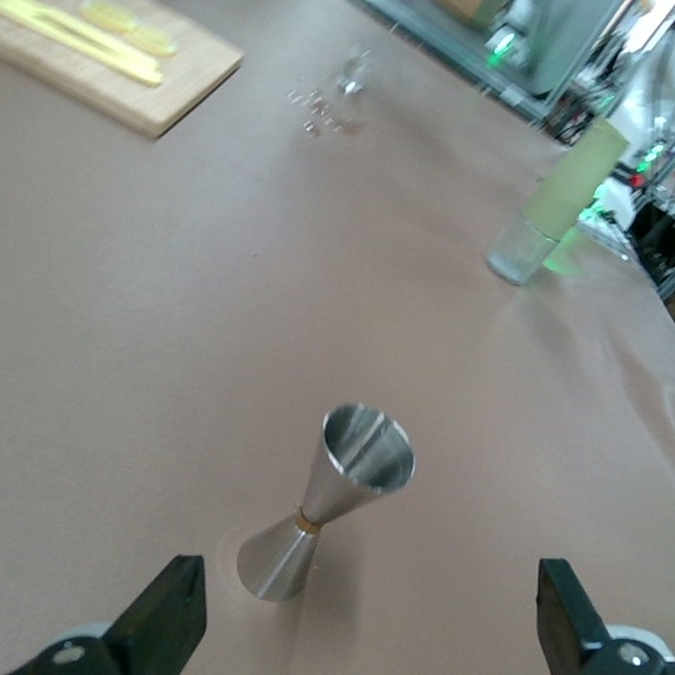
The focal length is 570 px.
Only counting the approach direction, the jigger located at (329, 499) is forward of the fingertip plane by 9.1 cm.
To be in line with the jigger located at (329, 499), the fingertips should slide 2.6 cm to the left.
